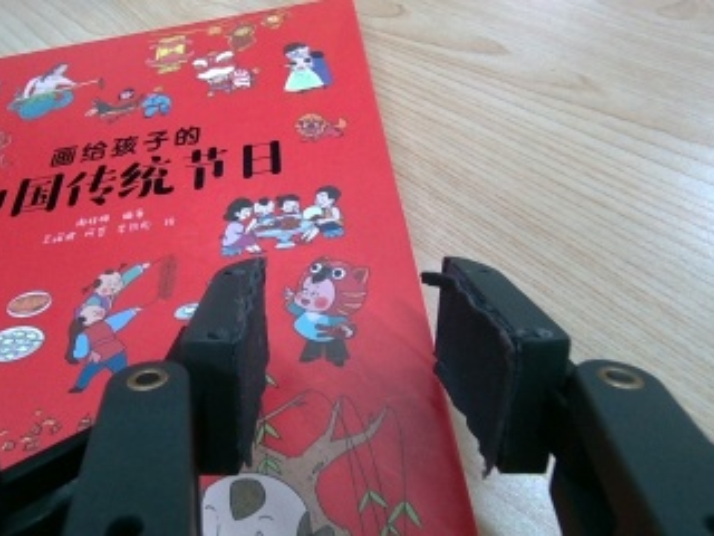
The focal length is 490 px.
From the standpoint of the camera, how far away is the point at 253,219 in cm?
14.0

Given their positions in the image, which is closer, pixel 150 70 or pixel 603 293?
pixel 603 293

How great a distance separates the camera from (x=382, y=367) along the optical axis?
4.51 inches

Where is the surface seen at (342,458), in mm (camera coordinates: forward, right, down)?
(104, -3, 41)

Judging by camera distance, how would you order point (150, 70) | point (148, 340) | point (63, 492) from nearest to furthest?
1. point (63, 492)
2. point (148, 340)
3. point (150, 70)

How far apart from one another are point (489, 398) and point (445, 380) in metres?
0.032

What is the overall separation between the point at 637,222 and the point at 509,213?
0.035 meters

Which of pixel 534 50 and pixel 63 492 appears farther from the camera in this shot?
pixel 534 50

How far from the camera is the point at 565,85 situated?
18.0cm

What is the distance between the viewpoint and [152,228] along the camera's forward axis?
0.462 ft

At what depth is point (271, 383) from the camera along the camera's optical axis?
113mm

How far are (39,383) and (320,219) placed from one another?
0.085 m

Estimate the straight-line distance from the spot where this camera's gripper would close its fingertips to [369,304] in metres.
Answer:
0.012

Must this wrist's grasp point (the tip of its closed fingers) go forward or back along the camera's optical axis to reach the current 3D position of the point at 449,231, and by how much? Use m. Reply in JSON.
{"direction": "forward", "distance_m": 0.036}

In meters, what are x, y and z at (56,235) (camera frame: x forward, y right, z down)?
(0.142, -0.093, -0.010)

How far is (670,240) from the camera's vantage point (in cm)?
14.3

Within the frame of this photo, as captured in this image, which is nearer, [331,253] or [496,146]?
[331,253]

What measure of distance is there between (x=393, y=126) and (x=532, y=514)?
126 millimetres

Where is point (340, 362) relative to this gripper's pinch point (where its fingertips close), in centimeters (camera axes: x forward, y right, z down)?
(0.3, -0.3, 1.6)

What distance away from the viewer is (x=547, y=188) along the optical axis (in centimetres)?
15.5

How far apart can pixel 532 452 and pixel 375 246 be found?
0.070 m

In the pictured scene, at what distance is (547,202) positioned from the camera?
15.2cm

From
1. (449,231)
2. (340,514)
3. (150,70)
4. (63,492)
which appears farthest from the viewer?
(150,70)

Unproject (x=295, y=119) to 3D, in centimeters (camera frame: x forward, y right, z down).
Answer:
(16.4, -2.1, -5.1)

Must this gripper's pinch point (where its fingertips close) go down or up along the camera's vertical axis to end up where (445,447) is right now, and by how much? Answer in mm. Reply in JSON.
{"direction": "down", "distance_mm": 32}

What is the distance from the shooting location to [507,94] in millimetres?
180

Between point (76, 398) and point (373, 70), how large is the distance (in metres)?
0.156
